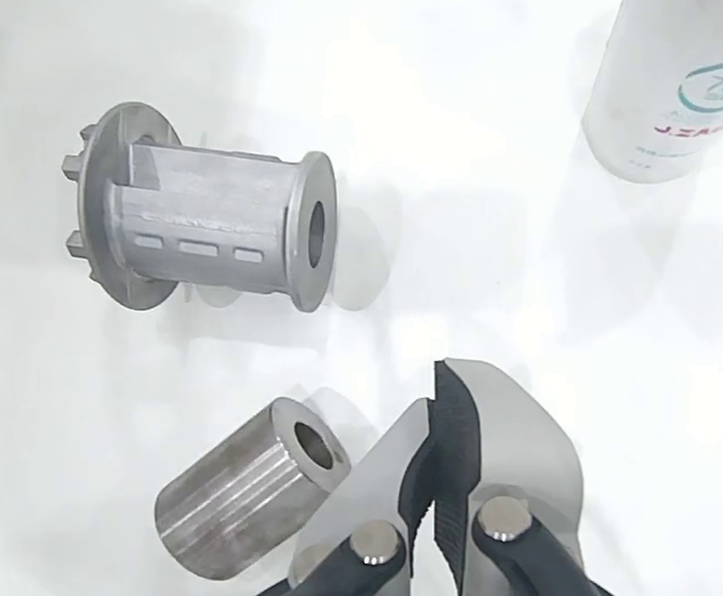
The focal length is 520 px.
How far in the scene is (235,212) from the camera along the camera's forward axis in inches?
5.80

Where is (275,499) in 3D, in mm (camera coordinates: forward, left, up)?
(155, 27, -61)

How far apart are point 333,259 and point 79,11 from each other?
0.447ft

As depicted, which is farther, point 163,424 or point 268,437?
point 163,424

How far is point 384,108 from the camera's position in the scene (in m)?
0.187

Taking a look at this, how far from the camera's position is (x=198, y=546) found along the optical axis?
0.158m

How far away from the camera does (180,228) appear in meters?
0.150

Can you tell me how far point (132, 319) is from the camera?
0.690 feet

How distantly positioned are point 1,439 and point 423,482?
19.7 centimetres

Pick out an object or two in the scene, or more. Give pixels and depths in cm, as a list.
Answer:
- small metal cylinder (250, 507): 15.6 cm

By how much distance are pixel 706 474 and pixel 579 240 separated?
8.9cm

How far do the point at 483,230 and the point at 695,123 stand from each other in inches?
2.94

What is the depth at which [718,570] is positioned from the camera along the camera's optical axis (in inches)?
5.86

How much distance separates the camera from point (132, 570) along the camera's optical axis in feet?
0.680

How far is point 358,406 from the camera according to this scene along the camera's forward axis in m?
0.185

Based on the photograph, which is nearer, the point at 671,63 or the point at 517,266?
the point at 671,63

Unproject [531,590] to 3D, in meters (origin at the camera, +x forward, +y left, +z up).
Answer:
(0.069, -0.024, -0.043)

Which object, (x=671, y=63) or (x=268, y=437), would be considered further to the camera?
(x=268, y=437)
